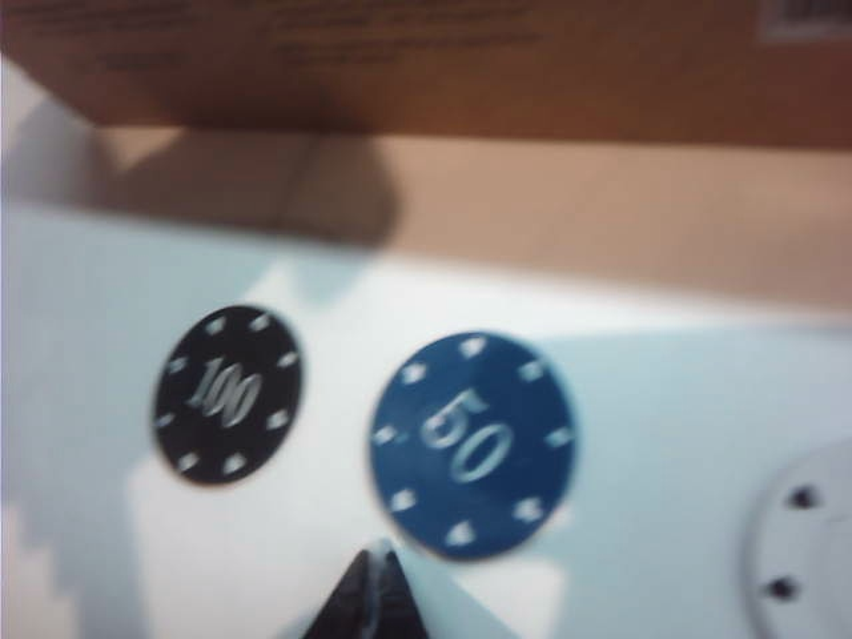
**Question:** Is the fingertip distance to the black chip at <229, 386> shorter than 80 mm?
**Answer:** Yes.

